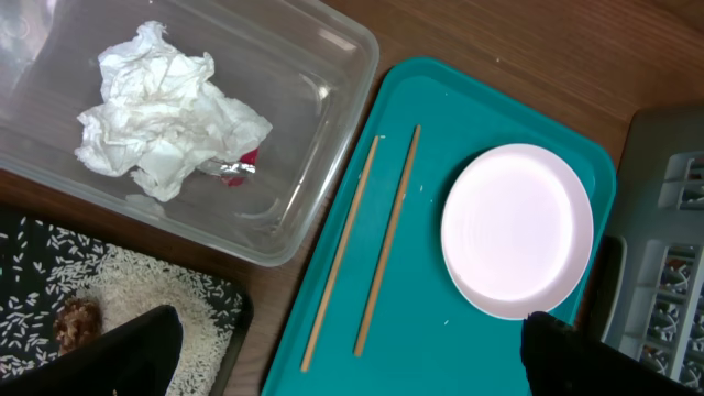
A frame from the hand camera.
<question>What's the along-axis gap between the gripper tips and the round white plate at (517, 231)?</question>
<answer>~268 millimetres</answer>
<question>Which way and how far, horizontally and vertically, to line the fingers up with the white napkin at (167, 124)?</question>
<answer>left 140 millimetres, up 4 millimetres</answer>
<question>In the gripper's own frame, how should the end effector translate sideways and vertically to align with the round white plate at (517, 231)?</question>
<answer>right 182 millimetres, down 134 millimetres</answer>
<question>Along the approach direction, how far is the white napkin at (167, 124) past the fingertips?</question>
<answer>~194 millimetres</answer>
